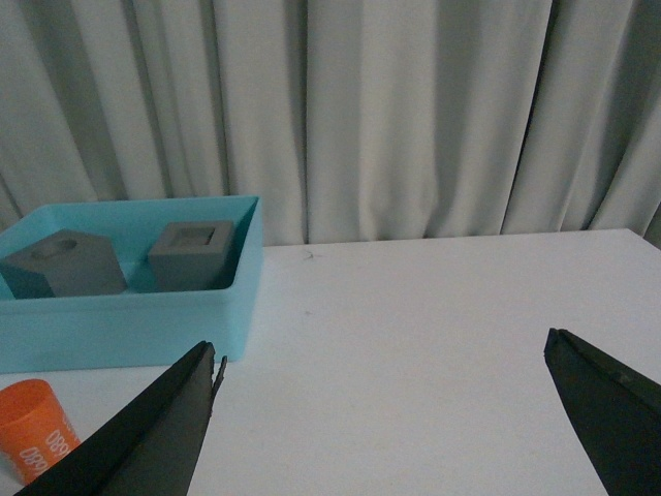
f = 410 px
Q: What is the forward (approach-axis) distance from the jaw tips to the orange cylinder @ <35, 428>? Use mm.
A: about 126 millimeters
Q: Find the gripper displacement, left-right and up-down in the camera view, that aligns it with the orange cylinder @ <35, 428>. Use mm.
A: left: 235 millimeters, then down: 203 millimeters
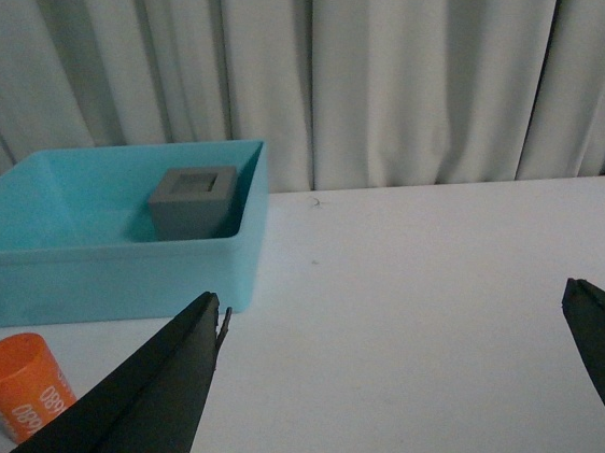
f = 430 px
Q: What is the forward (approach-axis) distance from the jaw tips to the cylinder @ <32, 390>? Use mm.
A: about 125 millimeters
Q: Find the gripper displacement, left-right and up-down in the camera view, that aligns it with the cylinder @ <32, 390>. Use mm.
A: left: 235 millimeters, then down: 209 millimeters
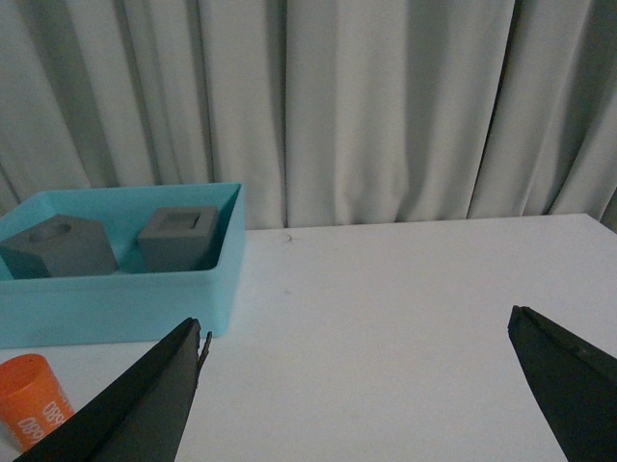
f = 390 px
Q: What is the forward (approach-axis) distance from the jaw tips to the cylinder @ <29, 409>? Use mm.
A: about 123 millimeters
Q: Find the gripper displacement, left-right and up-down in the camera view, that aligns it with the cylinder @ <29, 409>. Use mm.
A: left: 239 millimeters, then down: 212 millimeters
